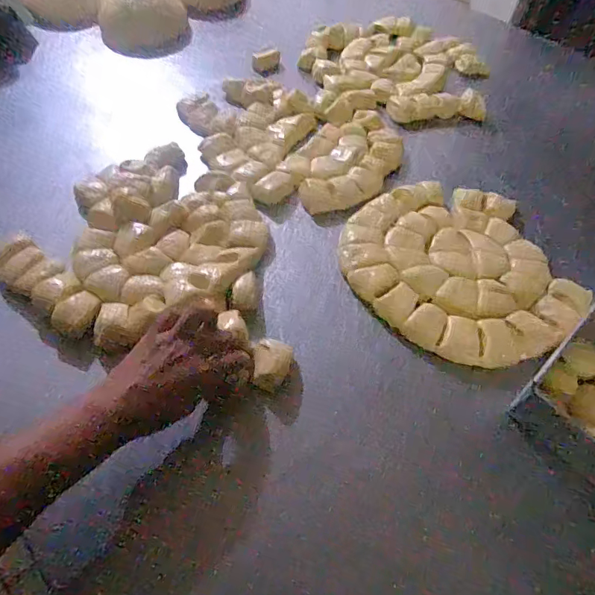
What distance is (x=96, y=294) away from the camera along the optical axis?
483 mm

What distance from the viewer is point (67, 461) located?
12.32 inches

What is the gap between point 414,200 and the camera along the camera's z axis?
23.06 inches

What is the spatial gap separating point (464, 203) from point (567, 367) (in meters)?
0.248

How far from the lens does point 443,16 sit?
70.13 inches

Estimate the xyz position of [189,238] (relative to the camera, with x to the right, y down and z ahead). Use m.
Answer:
(-0.130, -0.072, 0.531)

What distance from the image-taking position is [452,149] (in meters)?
0.686

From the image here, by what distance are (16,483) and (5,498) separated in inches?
0.40

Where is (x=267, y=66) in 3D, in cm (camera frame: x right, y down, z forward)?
(-5.4, -41.6, 79.1)

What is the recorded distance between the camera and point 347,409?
1.456 ft

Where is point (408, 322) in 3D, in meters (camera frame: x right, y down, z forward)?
(0.120, 0.027, 0.478)

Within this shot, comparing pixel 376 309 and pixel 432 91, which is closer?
pixel 376 309

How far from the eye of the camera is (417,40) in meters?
0.861

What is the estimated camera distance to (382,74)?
775 mm

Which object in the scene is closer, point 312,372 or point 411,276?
point 312,372

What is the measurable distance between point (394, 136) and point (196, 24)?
520 millimetres

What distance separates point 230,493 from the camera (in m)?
0.387

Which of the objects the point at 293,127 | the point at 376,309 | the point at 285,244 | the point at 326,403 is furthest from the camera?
the point at 293,127

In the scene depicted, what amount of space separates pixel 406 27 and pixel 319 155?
18.37 inches

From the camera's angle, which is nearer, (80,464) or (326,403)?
(80,464)

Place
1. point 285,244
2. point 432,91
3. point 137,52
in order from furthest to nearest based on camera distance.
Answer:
point 137,52 > point 432,91 > point 285,244

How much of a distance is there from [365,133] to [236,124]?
197mm

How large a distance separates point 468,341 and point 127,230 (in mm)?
414
